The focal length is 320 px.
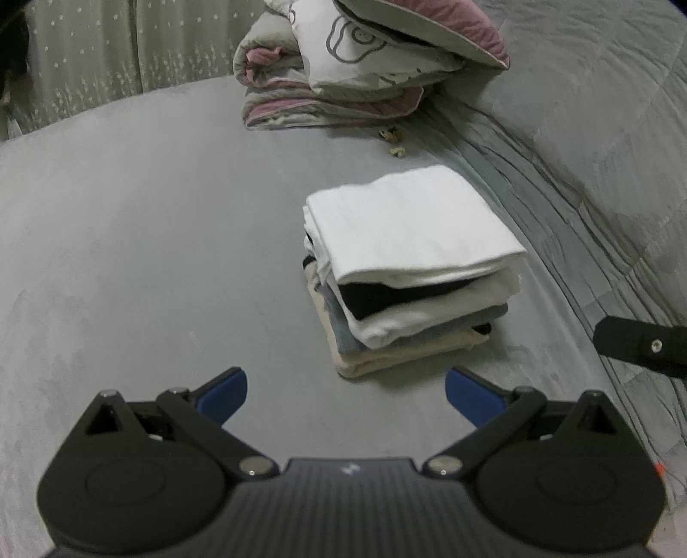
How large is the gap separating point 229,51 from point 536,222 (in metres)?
2.173

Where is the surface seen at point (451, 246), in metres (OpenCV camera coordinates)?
(0.085, -0.041, 0.260)

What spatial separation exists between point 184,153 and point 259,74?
0.942 ft

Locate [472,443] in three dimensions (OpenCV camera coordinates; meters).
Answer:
(0.029, 0.036, 0.067)

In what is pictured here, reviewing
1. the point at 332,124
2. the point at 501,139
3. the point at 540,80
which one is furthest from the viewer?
the point at 332,124

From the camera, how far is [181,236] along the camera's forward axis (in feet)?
1.375

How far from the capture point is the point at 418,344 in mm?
315

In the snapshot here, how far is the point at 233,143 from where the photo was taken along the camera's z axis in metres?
0.606

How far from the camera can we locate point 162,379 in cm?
29.1

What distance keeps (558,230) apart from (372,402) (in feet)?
1.307

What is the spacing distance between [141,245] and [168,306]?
13.8 centimetres

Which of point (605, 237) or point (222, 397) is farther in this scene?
point (605, 237)

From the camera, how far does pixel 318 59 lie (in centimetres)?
53.5

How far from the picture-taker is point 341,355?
0.305 metres

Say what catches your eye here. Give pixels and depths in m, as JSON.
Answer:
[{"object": "grey bed", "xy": [150, 257], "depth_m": 0.388}]

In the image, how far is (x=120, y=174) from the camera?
508mm

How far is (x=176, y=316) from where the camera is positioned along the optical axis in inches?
13.35

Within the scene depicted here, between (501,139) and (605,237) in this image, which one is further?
(501,139)
